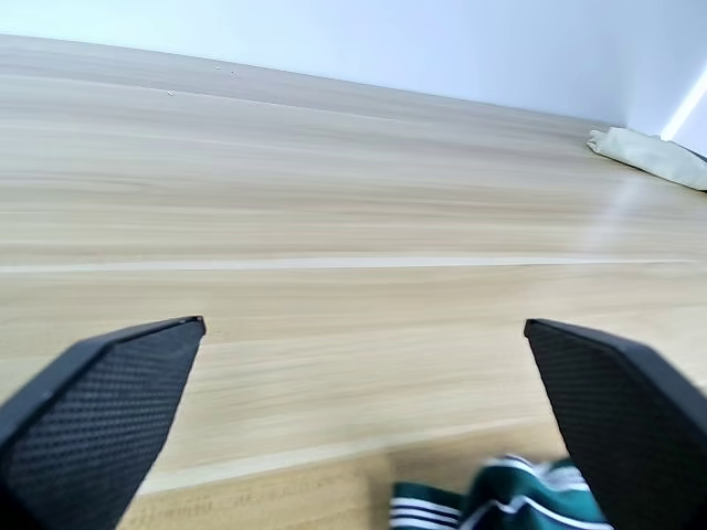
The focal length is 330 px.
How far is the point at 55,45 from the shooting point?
444 mm

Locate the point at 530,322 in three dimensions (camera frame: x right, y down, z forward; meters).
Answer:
(0.047, 0.010, 0.091)

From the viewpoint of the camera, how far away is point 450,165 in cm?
41.5

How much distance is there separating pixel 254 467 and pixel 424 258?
182mm

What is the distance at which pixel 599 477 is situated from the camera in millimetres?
63

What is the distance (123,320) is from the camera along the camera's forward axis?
0.17 meters

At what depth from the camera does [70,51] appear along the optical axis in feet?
1.43

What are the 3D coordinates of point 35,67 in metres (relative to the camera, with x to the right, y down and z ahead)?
(-0.374, -0.256, 0.378)

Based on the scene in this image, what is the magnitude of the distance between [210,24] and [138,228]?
44.3 centimetres

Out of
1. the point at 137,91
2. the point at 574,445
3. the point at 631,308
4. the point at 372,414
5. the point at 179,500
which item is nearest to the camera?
the point at 574,445

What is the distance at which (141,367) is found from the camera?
0.07 metres

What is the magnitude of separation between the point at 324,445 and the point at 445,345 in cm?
9.3

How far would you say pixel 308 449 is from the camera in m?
0.14

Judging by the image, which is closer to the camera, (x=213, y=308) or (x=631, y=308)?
(x=213, y=308)

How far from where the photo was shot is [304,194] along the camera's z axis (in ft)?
0.97

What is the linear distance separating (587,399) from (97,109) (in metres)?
0.45

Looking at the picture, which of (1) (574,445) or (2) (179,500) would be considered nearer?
(1) (574,445)

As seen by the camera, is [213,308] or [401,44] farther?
[401,44]

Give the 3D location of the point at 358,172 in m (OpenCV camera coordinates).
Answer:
(0.001, -0.120, 0.350)

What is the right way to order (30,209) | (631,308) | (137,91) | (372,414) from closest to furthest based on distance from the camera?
(372,414) < (30,209) < (631,308) < (137,91)

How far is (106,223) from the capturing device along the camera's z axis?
0.717 ft

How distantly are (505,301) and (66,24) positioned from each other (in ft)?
2.20

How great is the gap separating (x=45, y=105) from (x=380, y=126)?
369 millimetres
